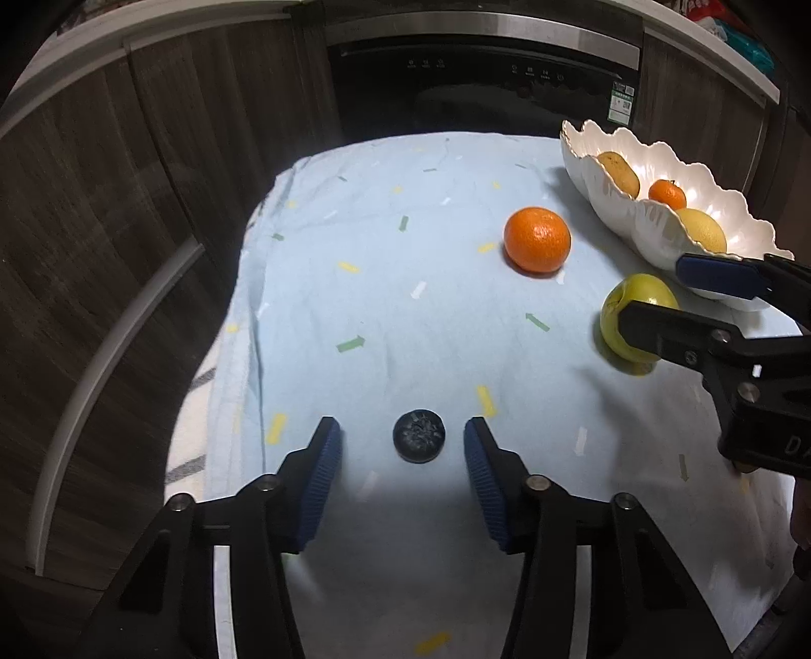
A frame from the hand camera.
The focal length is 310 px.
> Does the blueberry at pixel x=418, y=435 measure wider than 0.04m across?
no
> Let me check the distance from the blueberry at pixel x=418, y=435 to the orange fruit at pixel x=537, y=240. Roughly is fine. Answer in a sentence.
The distance from the blueberry at pixel x=418, y=435 to the orange fruit at pixel x=537, y=240 is 0.13m.
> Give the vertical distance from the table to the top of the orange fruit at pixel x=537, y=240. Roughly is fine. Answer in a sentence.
Measured up from the table, the highest point of the orange fruit at pixel x=537, y=240 is at 0.03m.
